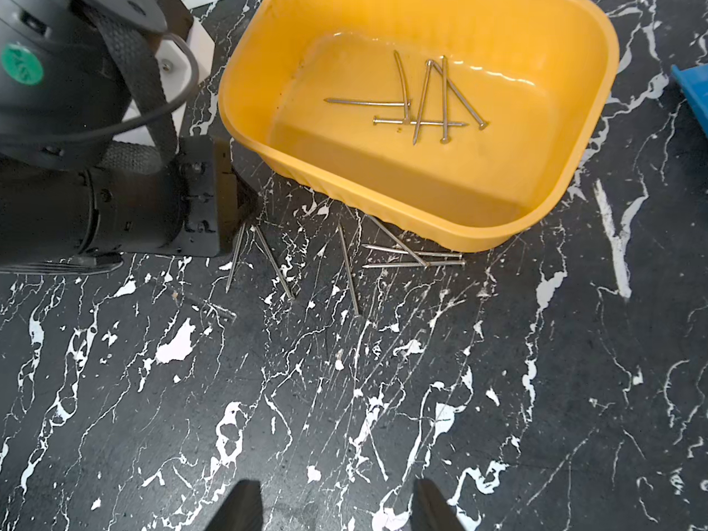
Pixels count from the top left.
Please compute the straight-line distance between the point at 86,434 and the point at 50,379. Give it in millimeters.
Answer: 63 millimetres
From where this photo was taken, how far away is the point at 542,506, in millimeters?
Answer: 231 millimetres
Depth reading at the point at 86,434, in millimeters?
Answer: 297 millimetres
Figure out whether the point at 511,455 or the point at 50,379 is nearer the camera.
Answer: the point at 511,455
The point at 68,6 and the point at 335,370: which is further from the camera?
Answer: the point at 335,370
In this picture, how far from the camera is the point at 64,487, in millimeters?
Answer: 288 millimetres
